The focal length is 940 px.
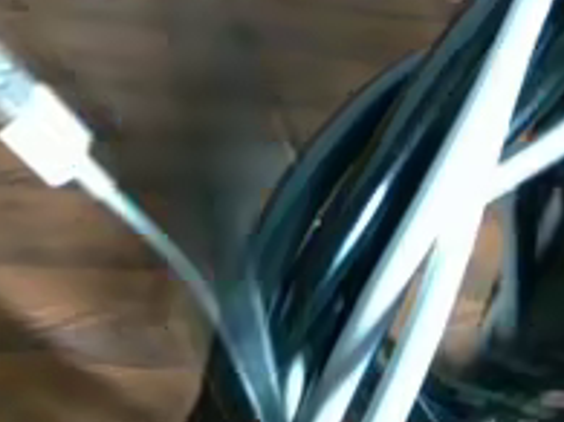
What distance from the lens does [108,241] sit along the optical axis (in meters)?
0.176

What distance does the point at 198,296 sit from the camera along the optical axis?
0.187m

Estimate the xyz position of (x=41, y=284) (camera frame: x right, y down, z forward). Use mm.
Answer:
(-43, 13, 166)

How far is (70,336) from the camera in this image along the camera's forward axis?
0.168m

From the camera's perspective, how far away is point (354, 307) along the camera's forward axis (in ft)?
0.329

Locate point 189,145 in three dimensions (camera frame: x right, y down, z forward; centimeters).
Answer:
(-1.9, -1.3, 19.1)

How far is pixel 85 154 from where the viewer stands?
6.82 inches

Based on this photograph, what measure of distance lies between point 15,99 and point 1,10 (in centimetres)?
1.7

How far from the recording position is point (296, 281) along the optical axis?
0.103m

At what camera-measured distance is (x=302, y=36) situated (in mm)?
216

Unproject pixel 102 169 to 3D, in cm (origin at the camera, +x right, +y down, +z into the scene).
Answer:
(-3.4, -0.8, 17.7)

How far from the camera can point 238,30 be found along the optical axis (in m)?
0.204

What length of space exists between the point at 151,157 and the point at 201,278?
26 millimetres

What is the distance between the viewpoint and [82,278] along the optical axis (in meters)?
0.172
